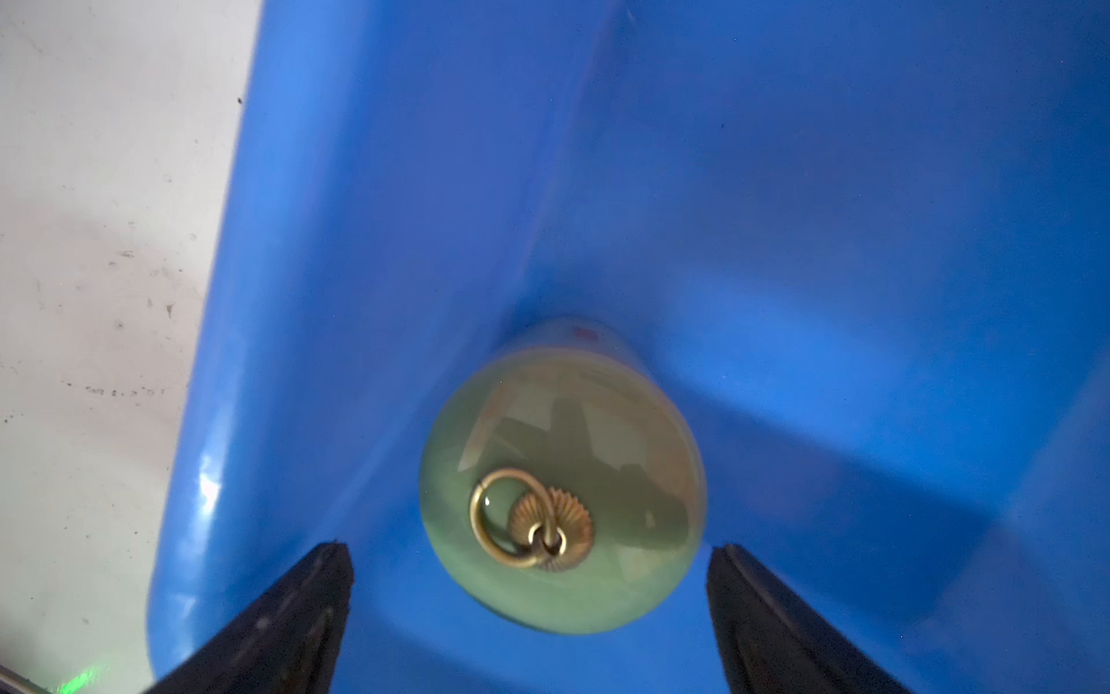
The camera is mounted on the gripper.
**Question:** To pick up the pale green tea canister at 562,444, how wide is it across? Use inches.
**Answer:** I'd put it at 3.0 inches.

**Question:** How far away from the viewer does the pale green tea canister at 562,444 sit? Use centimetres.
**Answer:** I'd say 9.6 centimetres.

